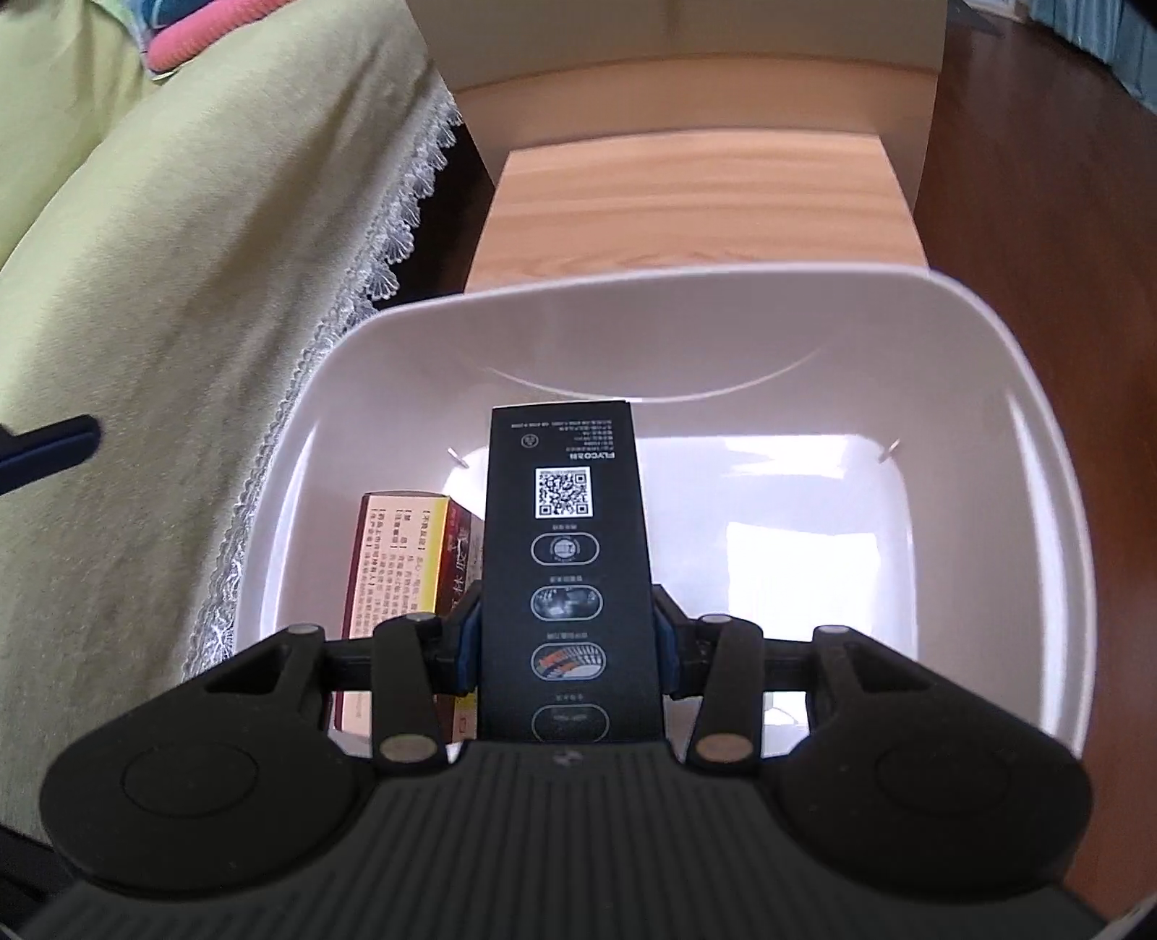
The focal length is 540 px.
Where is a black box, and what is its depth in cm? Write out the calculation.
Position in the image: (568, 631)
Edges: (485, 573), (649, 570)
Size in pixels = √((649 - 485)² + (573 - 570)²) = 164 px
Real size ≈ 3.4 cm
Depth = focal length · real size / size in pixels = 540 · 3.4 / 164 = 11.2 cm
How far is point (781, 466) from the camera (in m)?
0.253
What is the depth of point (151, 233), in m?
0.253
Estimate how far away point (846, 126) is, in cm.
32.4
